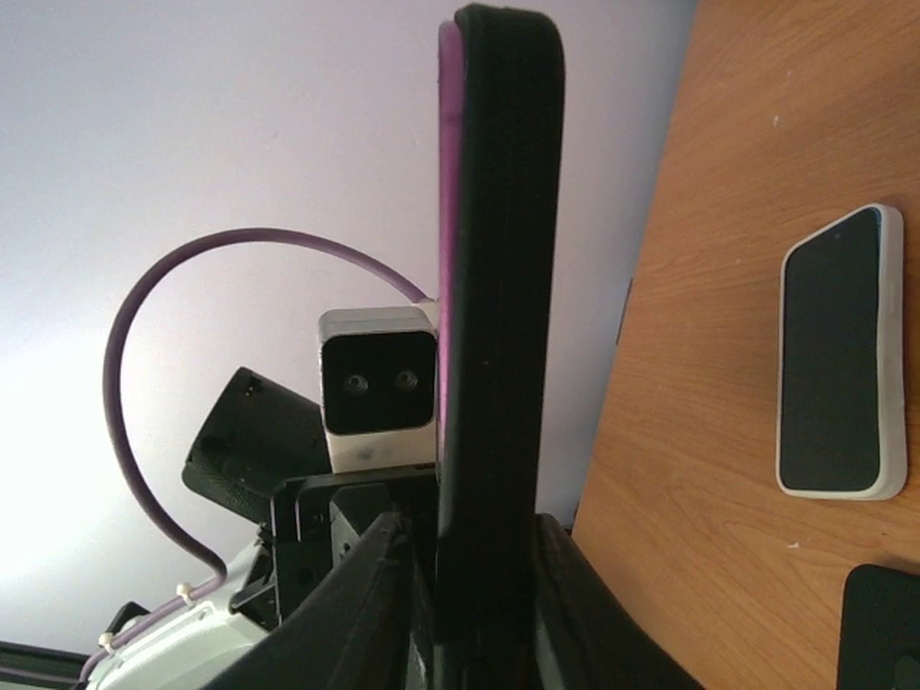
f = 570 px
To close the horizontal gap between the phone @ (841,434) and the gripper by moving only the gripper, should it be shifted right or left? right
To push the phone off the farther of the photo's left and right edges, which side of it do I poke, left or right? right
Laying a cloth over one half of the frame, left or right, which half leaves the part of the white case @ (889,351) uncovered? left
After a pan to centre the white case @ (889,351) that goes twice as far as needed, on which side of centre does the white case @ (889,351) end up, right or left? left
